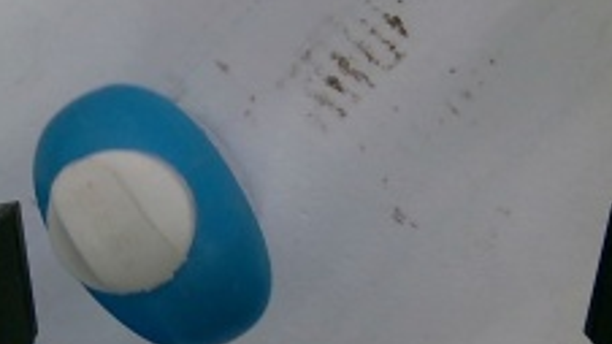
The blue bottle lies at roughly 12.7 centimetres from the camera.
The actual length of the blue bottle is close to 8.1 centimetres.
